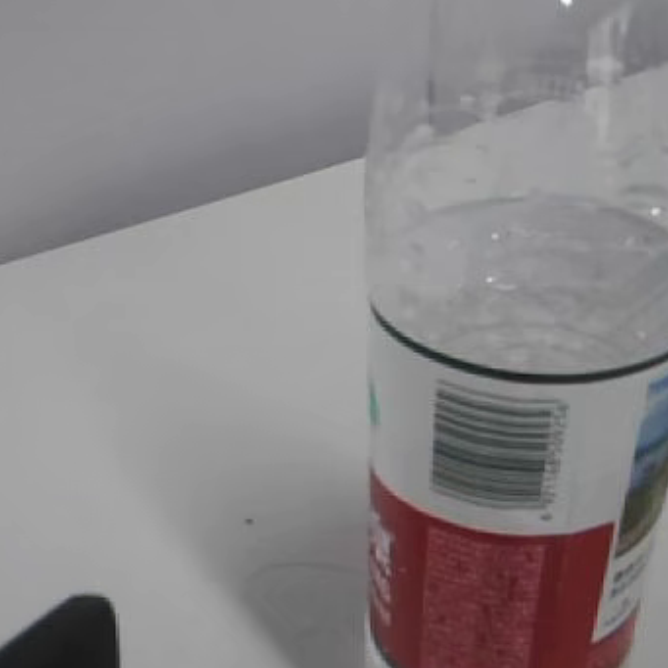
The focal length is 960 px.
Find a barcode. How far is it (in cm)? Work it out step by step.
Pixel: (496, 443)
Edges: (433, 439), (558, 459)
Apparent span = √((558 - 433)² + (459 - 439)²) = 127 px
Physical span ≈ 2.2 cm
Distance from the camera = focal length · physical span / apparent span = 960 · 2.2 / 127 = 16.6 cm
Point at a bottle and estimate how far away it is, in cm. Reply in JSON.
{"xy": [527, 234], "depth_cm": 15.3}
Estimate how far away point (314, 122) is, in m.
0.539
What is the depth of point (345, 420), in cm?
34.1
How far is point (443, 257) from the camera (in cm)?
15.7
